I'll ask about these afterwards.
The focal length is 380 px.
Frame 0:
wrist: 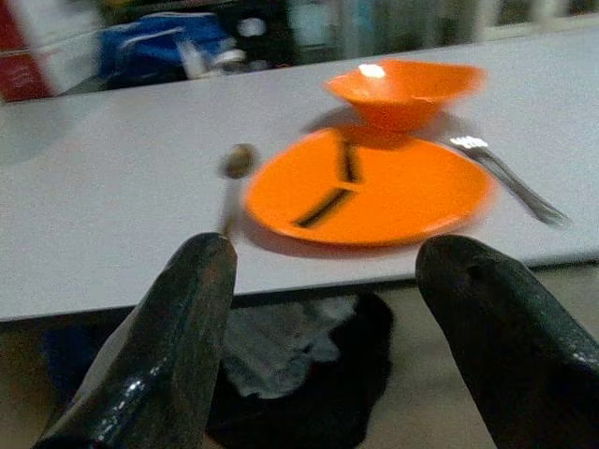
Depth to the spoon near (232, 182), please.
About 16.5 inches.

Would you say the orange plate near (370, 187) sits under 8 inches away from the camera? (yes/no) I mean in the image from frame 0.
No.

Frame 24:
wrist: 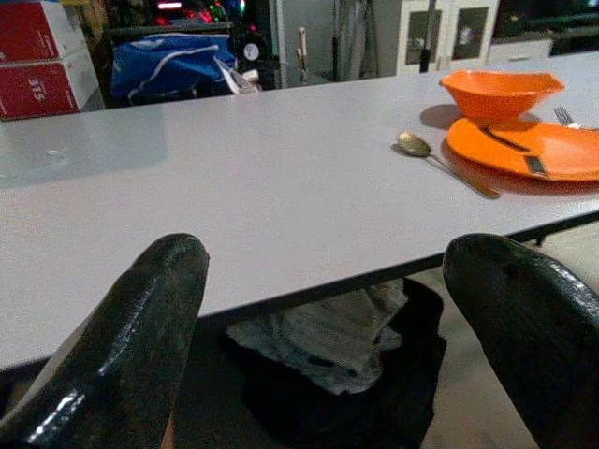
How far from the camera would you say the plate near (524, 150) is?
About 19.3 inches.

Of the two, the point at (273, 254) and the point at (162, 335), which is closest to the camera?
The point at (162, 335).

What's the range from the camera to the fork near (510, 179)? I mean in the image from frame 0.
About 14.4 inches.

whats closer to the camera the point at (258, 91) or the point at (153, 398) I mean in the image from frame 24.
The point at (153, 398).

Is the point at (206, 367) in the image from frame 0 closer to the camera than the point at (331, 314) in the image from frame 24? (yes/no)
Yes.

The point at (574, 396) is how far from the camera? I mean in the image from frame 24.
About 2.5 inches.

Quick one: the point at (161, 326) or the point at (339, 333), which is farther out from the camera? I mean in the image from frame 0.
The point at (339, 333).

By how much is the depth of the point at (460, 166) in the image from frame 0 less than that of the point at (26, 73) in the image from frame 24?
13.9 inches.

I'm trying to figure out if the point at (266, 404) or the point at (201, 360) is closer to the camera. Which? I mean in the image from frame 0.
The point at (201, 360).

